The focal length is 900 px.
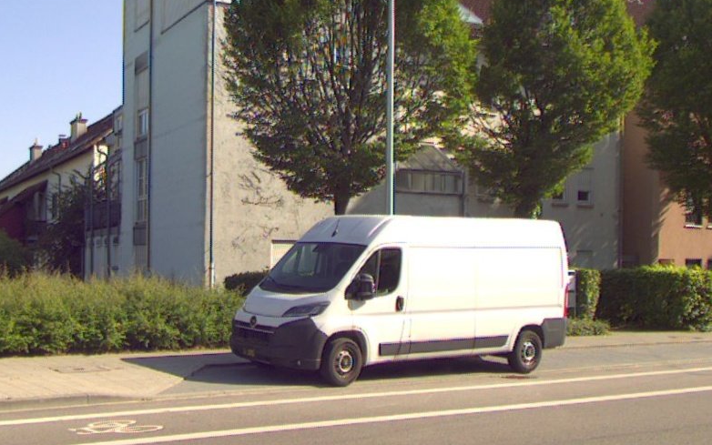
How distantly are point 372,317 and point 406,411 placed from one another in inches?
154

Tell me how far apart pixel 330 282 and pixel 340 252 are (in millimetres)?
2140

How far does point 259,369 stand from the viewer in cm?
1336

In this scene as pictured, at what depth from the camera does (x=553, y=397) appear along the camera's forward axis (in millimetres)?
11375

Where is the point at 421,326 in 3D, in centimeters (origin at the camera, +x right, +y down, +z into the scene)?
(95, 155, 1417)

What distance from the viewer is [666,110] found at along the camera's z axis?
2838 centimetres

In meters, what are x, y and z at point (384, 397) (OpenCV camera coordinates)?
(0.32, 2.05, 11.09)

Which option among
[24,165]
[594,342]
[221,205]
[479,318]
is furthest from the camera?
[24,165]

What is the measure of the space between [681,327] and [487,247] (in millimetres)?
10473

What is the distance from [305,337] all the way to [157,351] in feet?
10.3

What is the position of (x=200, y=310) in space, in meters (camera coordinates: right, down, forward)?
(-2.84, 1.54, 16.15)

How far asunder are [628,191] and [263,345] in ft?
83.9

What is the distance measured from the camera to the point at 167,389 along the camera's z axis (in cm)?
1123

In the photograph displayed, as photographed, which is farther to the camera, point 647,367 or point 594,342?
point 594,342

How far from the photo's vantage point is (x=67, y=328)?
49.3 feet

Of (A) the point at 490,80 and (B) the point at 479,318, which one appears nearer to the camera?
(B) the point at 479,318

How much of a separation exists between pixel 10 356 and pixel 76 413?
4.83m

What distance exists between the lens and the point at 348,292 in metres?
13.1

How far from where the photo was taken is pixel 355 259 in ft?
44.1

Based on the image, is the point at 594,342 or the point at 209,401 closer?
the point at 209,401

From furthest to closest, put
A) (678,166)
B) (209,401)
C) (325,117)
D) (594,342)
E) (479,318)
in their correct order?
(678,166), (325,117), (594,342), (479,318), (209,401)

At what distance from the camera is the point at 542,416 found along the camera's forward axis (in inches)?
377

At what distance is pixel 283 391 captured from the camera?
11.3 metres
